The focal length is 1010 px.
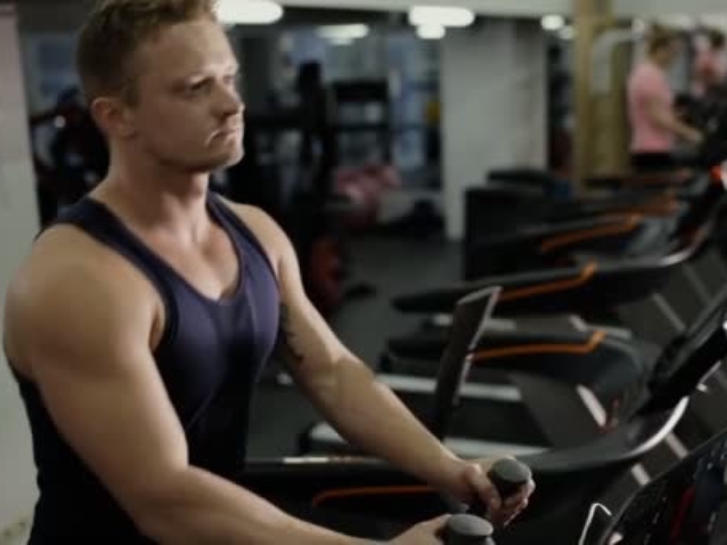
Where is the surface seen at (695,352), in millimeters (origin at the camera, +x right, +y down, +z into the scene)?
(495, 120, 1491)

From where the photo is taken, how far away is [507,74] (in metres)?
6.68

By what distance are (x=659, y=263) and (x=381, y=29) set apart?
379 centimetres

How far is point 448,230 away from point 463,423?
4.08 meters

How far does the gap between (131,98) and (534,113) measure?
6.07 meters

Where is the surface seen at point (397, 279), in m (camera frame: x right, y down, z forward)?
(0.20, 0.04, 5.99)

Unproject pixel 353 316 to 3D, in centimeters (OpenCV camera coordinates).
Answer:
(-5, 23, 521)

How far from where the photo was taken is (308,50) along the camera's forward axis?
10.6 metres

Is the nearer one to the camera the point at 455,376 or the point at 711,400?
the point at 455,376

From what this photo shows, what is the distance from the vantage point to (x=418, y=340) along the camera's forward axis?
310cm

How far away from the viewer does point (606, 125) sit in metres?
6.24

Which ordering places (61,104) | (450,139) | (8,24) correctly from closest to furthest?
(8,24)
(61,104)
(450,139)

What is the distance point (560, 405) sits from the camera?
2761mm

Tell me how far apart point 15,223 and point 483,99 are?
481 cm

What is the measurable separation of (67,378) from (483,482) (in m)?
0.63

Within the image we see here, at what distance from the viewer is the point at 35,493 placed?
240cm

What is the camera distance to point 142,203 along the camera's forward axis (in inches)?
56.4

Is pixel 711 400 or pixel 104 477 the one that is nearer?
pixel 104 477

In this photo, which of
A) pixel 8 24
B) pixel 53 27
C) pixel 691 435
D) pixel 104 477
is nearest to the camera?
pixel 104 477

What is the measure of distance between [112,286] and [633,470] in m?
1.79

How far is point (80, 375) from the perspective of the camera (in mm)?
1269

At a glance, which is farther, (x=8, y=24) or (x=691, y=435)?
(x=691, y=435)

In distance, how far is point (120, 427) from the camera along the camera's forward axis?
1.26 metres
